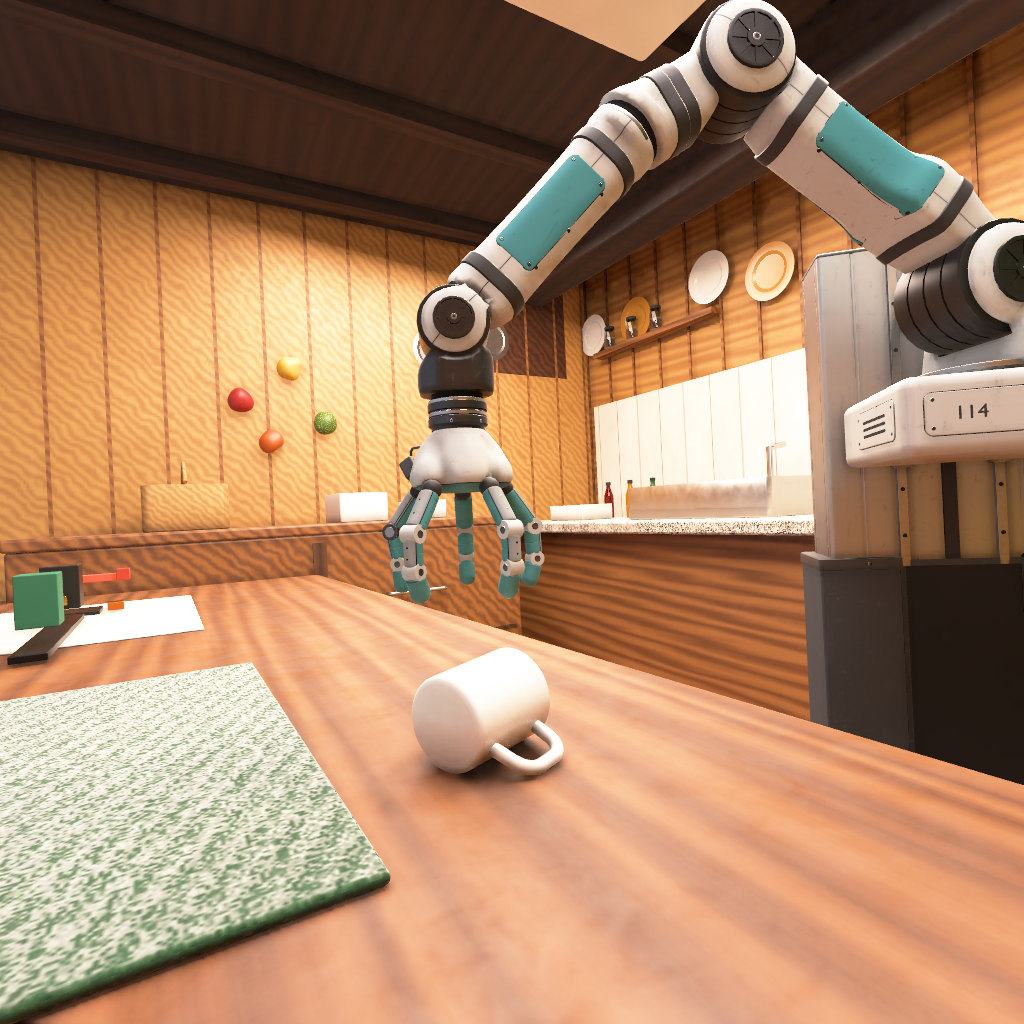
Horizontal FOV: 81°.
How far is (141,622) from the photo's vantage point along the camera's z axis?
1.27m

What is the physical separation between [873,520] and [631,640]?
180.8 centimetres

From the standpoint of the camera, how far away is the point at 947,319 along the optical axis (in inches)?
25.26

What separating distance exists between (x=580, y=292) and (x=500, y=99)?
1733 millimetres

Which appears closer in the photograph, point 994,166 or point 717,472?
point 994,166

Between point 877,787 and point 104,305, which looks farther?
point 104,305

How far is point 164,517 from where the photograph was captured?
7.426ft

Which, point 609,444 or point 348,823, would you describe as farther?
point 609,444

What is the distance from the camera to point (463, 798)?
42.3 cm

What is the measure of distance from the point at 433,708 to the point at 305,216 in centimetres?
326.5

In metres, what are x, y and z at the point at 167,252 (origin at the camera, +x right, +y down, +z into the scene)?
(-1.596, -1.202, 2.762)

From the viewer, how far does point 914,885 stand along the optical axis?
0.31 m

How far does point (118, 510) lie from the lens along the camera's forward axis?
2642 mm

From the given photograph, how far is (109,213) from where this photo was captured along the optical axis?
265.2cm

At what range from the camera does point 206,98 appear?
7.311 ft

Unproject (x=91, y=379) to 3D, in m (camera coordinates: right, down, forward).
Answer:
(-1.836, -0.579, 2.604)

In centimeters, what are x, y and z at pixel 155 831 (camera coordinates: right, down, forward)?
(-22.8, 20.5, 38.2)

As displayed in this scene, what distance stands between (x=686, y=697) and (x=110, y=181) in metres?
3.29

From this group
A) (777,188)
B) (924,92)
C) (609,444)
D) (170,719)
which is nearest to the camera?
(170,719)

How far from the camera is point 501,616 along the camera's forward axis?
264.7 cm

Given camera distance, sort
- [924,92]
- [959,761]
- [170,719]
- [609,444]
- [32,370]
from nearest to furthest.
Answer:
[170,719] → [959,761] → [924,92] → [32,370] → [609,444]

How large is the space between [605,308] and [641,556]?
2.02 meters

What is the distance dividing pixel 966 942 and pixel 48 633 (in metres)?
1.36
